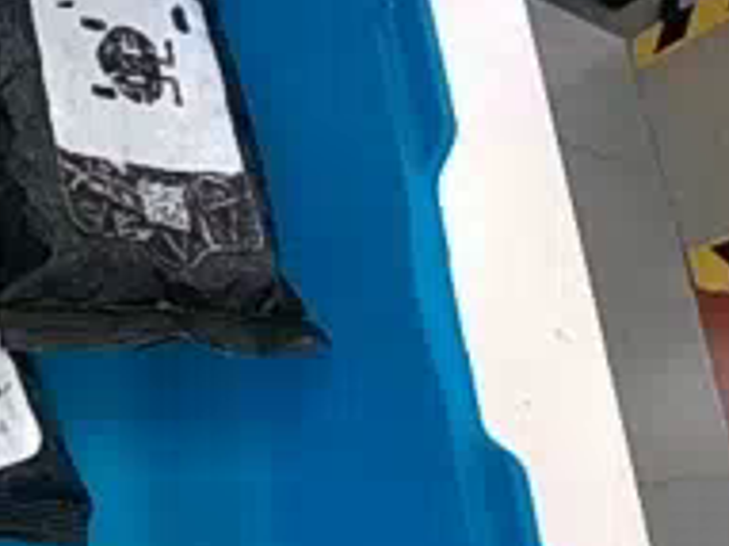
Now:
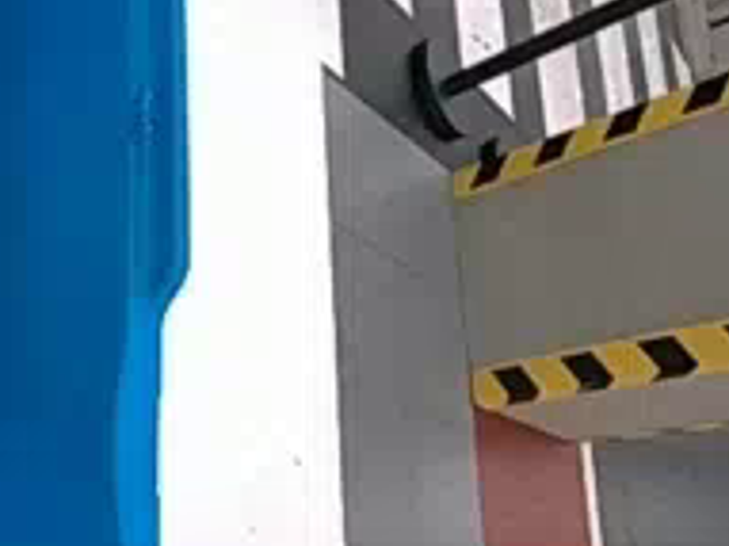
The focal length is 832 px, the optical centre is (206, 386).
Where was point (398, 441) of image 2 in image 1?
[616, 338]
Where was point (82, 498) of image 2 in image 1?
[400, 363]
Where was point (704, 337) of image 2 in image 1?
out of view
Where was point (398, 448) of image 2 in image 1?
[617, 346]
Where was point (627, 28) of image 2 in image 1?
out of view
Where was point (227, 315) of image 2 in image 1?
[467, 194]
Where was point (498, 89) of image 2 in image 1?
out of view
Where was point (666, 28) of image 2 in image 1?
out of view
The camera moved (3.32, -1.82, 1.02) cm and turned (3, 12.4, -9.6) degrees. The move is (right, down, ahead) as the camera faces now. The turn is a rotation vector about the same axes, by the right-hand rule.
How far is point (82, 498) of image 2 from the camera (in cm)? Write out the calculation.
In image 1: (400, 363)
Lens distortion: small
Corrected for the turn = (400, 363) rotated by (-3, -12.4, 9.6) degrees = (215, 424)
Shift in x = 215 − 82 = 133 px
Pixels from centre = 215 − 206 = 9 px
Depth = (focal length × move right − pixels from centre × move ahead) / shift = (832 × 3.32 − 9 × 1.02) / 133 = (2762.24 − 9.18) / 133 = 2753.06 / 133 = 20.7 cm
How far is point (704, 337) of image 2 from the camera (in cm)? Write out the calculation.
In image 1: out of view, so can't triangulate
Estimated depth ≈ 187.5 cm
